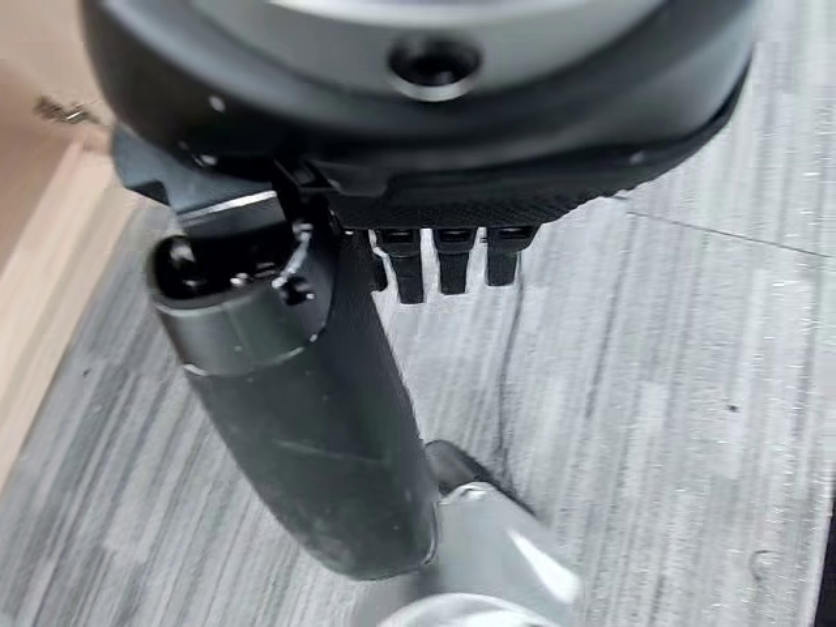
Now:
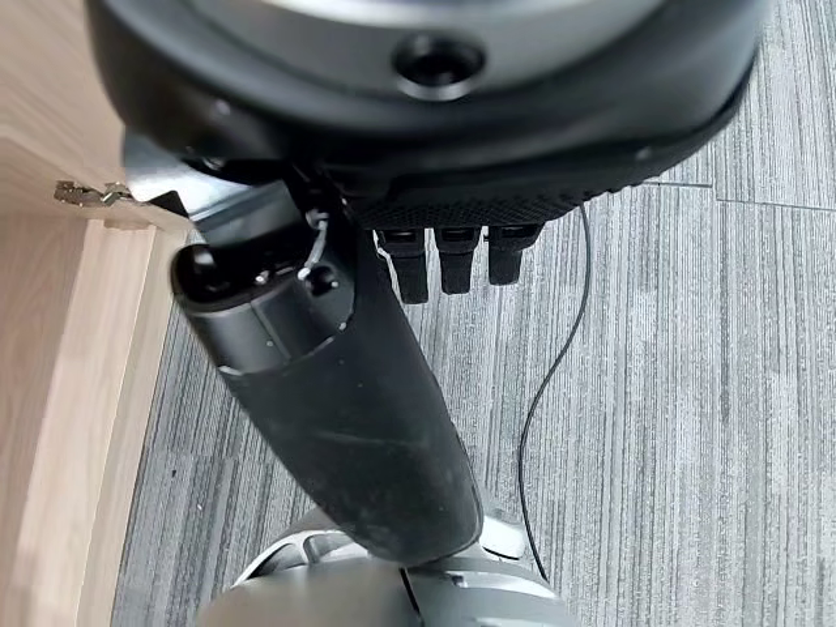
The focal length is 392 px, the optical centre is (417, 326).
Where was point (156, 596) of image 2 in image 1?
[42, 479]
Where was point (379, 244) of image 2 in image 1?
on the gripper
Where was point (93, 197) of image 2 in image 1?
[61, 116]
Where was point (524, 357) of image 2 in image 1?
[415, 326]
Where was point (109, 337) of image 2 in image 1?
[55, 240]
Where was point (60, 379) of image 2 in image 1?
[9, 268]
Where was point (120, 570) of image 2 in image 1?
[20, 450]
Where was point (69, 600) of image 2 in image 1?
out of view
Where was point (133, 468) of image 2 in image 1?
[53, 361]
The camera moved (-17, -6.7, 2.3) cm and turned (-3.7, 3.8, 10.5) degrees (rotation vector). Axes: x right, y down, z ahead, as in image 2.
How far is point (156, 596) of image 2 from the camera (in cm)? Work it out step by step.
Same point in image 1: (42, 479)
Lens distortion: small
With the camera's turn undone = (42, 479) rotated by (3.7, -3.8, -10.5) degrees = (35, 529)
Parallax in x = 35 - 156 = -121 px
Pixels from centre = 35 - 417 = -382 px
Depth = (focal length · move right - pixels from centre · move ahead) / parallax = (392 · (-17) - (-382) · 2.3) / (-121) = (-6664 - (-878.6)) / (-121) = -5785.4 / (-121) = 47.8 cm
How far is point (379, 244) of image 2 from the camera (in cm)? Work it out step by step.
Same point in image 1: it moves with the camera, so can't triangulate
Depth ≈ 9.4 cm
